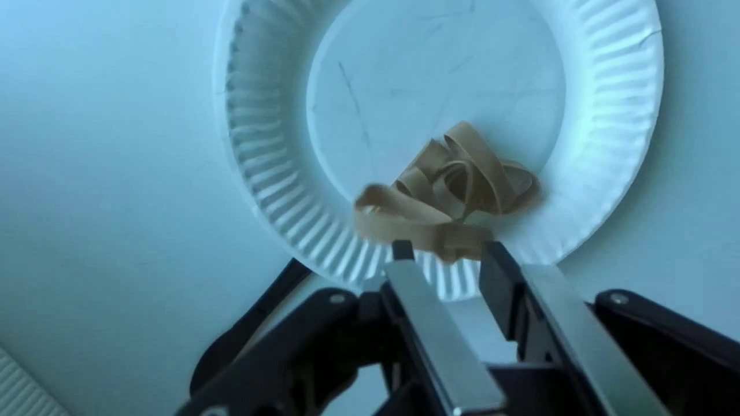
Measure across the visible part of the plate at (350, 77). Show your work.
Physical span ~ 21.8 cm
Edges: (226, 143), (648, 143)
Span in the image = 648 - 226 = 422 px
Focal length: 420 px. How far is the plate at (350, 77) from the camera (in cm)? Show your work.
Depth = focal length * physical span / span in the image = 420 * 21.8 / 422 = 21.7 cm
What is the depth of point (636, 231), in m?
0.257
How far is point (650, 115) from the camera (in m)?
0.216
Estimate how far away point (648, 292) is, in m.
0.271
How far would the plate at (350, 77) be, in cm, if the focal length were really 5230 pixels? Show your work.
Depth = focal length * physical span / span in the image = 5230 * 21.8 / 422 = 270.2 cm
